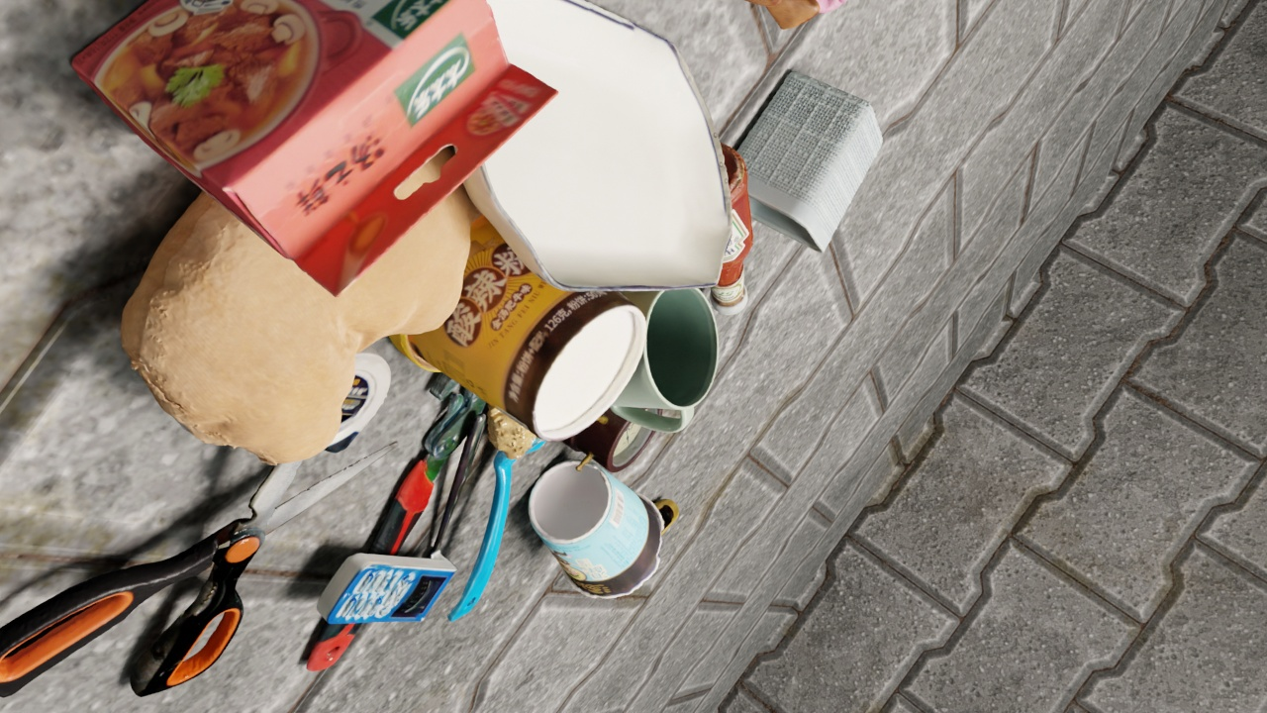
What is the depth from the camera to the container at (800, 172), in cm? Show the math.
Edges: (840, 89), (764, 225)
Actual span across the line of sight ≈ 12.9 cm
Span in the image = √((840 − 764)² + (225 − 89)²) = 156 px
Focal length ≈ 910 px
Distance from the camera = focal length × actual span / span in the image = 910 × 12.9 / 156 = 75.2 cm
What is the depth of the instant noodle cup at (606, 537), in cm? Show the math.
Edges: (532, 486), (655, 570)
Actual span across the line of sight ≈ 13.6 cm
Span in the image = √((655 − 532)² + (570 − 486)²) = 149 px
Distance from the camera = focal length × actual span / span in the image = 910 × 13.6 / 149 = 83.1 cm
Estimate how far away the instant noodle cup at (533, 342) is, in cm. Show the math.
Edges: (463, 276), (631, 379)
Actual span across the line of sight ≈ 11.6 cm
Span in the image = √((631 − 463)² + (379 − 276)²) = 197 px
Distance from the camera = focal length × actual span / span in the image = 910 × 11.6 / 197 = 53.6 cm
